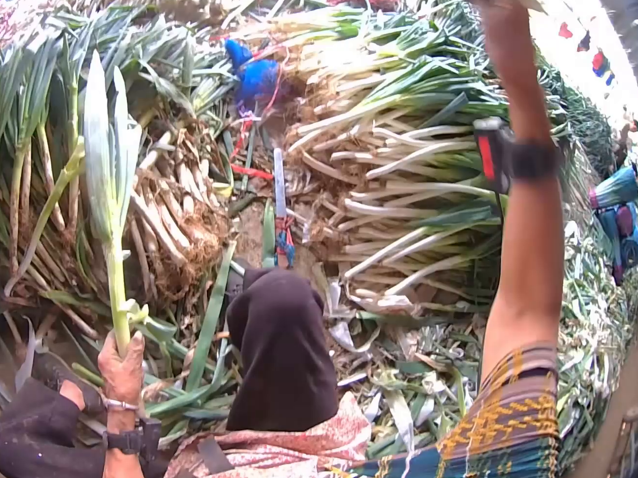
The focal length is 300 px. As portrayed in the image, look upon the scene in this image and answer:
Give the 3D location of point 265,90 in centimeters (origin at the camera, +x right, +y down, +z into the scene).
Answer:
(-17.5, -53.2, 97.2)

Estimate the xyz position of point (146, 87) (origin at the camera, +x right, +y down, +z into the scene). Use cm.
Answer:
(-49.4, -44.9, 69.2)

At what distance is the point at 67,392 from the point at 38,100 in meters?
0.731

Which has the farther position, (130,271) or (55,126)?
(130,271)

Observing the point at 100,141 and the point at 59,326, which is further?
the point at 59,326

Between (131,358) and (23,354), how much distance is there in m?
0.557

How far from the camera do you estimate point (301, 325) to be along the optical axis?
36.0 centimetres

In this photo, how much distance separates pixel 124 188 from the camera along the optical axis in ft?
1.368

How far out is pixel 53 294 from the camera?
1.760ft

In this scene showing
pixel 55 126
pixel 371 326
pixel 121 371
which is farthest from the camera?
pixel 371 326

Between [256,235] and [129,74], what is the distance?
0.607m

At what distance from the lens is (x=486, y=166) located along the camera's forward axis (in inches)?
10.34

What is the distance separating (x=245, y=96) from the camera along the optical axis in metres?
0.981

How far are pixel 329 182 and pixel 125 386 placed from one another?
81.3cm

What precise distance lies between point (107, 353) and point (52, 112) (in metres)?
0.650

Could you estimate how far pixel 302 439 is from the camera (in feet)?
1.144

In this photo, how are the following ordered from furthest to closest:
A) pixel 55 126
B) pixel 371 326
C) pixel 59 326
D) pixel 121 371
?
pixel 371 326, pixel 59 326, pixel 55 126, pixel 121 371

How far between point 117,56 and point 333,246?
85.3cm

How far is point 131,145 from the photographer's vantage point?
0.453 metres

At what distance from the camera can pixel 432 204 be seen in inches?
36.25

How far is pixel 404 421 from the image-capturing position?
2.473ft

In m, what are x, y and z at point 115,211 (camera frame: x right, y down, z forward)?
(-0.314, -0.038, 0.388)
